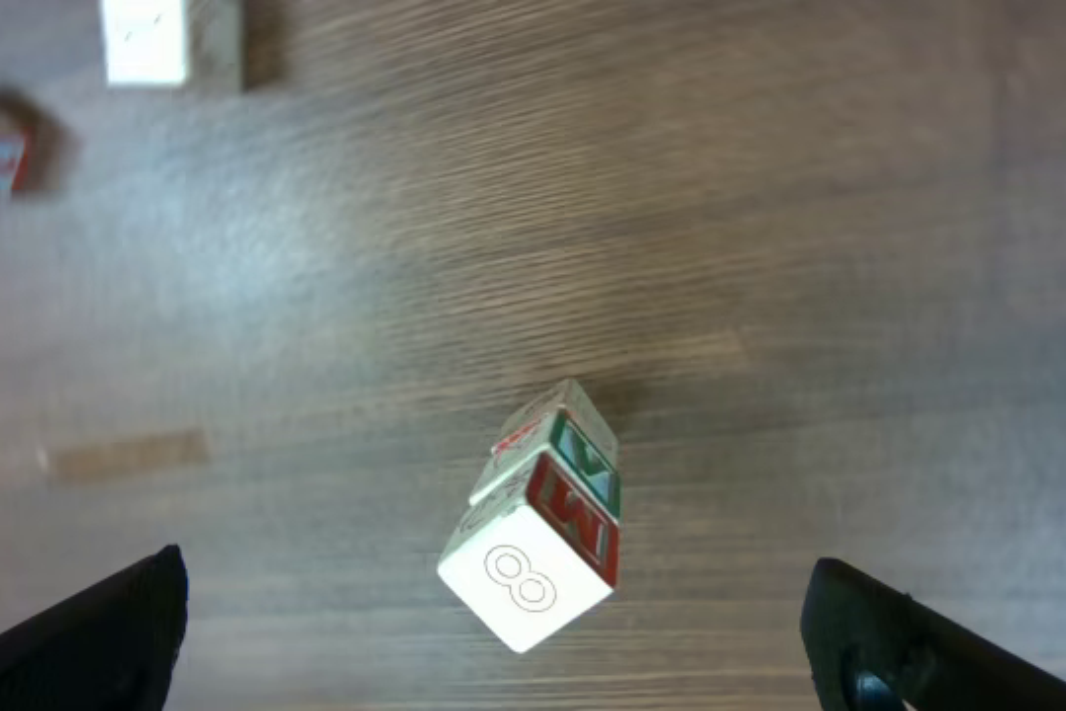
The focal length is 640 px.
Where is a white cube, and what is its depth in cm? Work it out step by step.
Location: (530, 561)
Opposite edges: (474, 611), (591, 504)
Span in pixels = sqrt((591 - 474)**2 + (611 - 504)**2) = 159 px
True span ~ 3.8 cm
Depth = focal length * true span / span in pixels = 640 * 3.8 / 159 = 15.3 cm
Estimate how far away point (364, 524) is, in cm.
26.0
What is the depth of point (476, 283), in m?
0.224
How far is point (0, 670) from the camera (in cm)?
6.1
